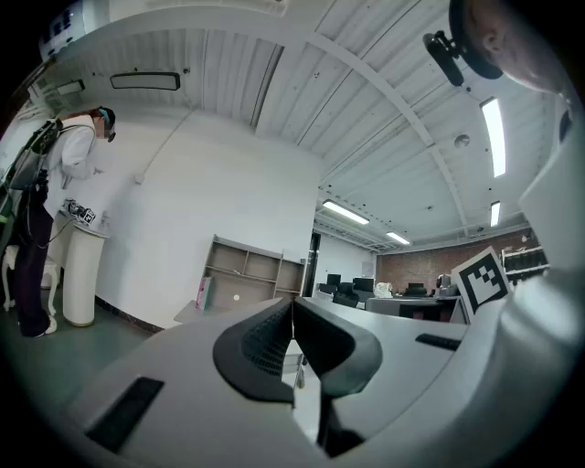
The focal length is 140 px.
Input: What's the spatial distance between the point at (x=331, y=212) and the point at (x=292, y=242) in feet? Leave out the unit.
Output: 8
Input: What distance separates the point at (x=292, y=186) from the camera in feet? Leave out the unit.
Output: 5
Input: Please tell me whether the point at (x=331, y=212) or the point at (x=242, y=110) is farther from the camera.
Output: point at (x=331, y=212)
Input: Which object lies further away from the lens, the point at (x=247, y=239) or the point at (x=371, y=287)?
Output: point at (x=371, y=287)
Input: Work out how far the point at (x=315, y=227) is from the point at (x=371, y=287). I need it in feet. Leave out the unit.
Output: 8
Input: Give the 3D distance separating the point at (x=247, y=239) and the point at (x=242, y=110). I need it in feet. Leave out the unit.
Output: 5
Input: The point at (x=315, y=227) further away than the point at (x=292, y=242)?
Output: yes
